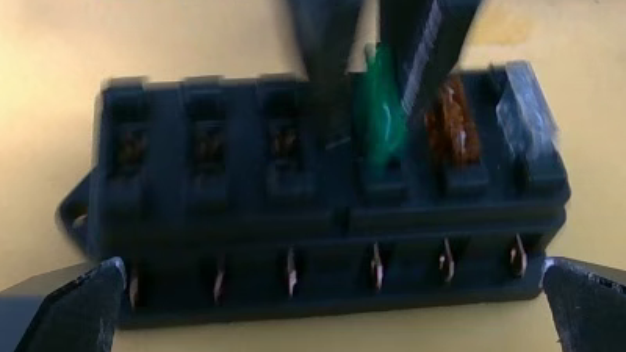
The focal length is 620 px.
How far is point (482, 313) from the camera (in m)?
0.147
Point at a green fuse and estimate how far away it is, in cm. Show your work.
Pixel: (384, 119)
Opposite edges: (384, 47), (384, 165)
Apparent size = 165 - 47 = 118 px
Actual size ≈ 2.3 cm
Distance = focal length * actual size / apparent size = 620 * 2.3 / 118 = 12.1 cm
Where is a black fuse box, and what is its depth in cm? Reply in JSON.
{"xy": [323, 208], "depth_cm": 12.3}
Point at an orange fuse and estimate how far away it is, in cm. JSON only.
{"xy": [451, 122], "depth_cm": 12.9}
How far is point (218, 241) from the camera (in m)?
0.126
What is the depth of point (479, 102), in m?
0.140
